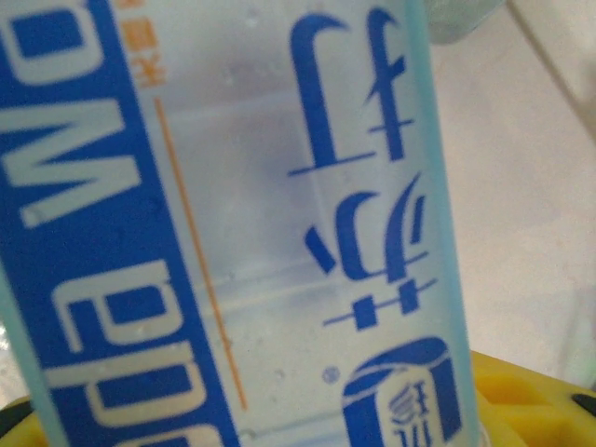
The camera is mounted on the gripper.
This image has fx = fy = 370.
Question: what depth is the spot at pixel x=545, y=426 at
(in mm) No need to be exact. Digits only.
Answer: 57

Question: What's the depth to the spot at pixel x=497, y=53 (mm)? No need to be exact. Digits only.
Answer: 437

Question: Depth reading at the spot at pixel x=457, y=237 (mm)? No need to be exact. Digits only.
Answer: 312

Question: Given 600 mm, is the spot at pixel x=517, y=351 nearer the camera than that?
Answer: Yep.

Question: In terms of distance to the camera, which is greater: the spot at pixel x=515, y=58 or the spot at pixel x=491, y=297?
Answer: spot at pixel x=515, y=58

Question: What's the depth of the spot at pixel x=504, y=162 in this frame (mm)? No need to be exact. Digits only.
Answer: 373

Question: Could you tell me how far apart the spot at pixel x=504, y=162 and the spot at pixel x=515, y=58 really are (mm)? No need to be exact. Digits only.
Answer: 172

